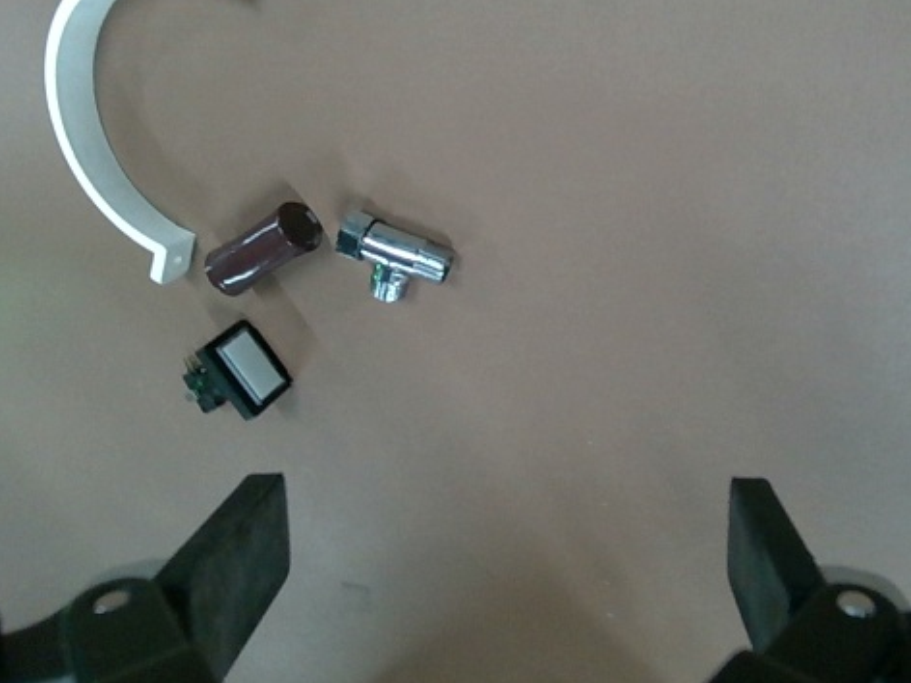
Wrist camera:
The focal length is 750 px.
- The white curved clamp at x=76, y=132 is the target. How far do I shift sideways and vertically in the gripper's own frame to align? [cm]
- Left 24.6 cm / up 9.7 cm.
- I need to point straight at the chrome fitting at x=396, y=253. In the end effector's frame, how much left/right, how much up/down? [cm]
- Left 6.9 cm / up 3.5 cm.
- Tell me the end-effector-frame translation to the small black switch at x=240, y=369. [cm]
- Left 16.9 cm / down 3.7 cm / forward 25.8 cm.
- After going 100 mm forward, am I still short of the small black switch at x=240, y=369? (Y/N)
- Y.
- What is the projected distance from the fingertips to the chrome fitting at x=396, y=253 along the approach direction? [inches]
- 8.5 in.
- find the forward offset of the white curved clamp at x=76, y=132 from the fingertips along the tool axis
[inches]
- 9.5 in.
